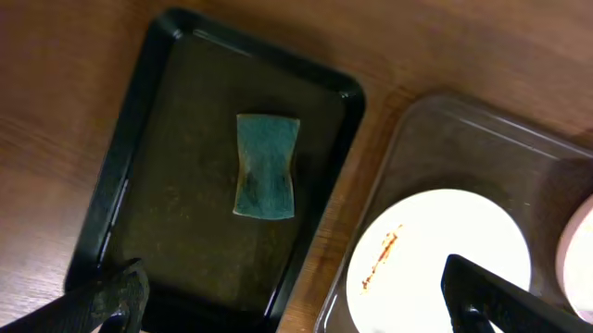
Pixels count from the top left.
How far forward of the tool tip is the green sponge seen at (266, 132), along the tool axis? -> About 0.176 m
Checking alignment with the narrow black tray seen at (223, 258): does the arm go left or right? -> Left
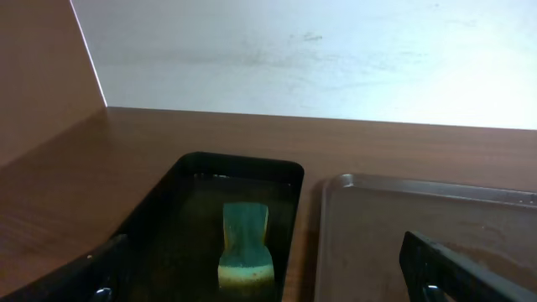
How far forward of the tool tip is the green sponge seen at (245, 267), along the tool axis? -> About 0.115 m
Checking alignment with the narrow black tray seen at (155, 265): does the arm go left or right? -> Left
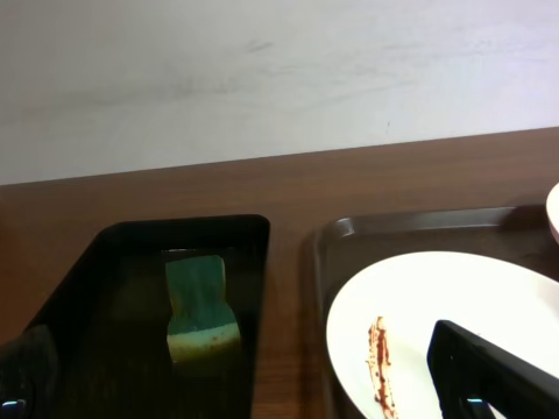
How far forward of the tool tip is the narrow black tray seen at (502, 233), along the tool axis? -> About 0.251 m
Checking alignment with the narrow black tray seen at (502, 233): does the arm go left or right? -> Right
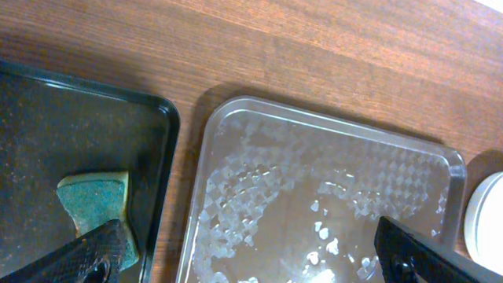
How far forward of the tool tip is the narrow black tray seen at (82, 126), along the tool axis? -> About 0.158 m
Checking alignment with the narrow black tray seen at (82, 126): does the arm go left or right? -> Left
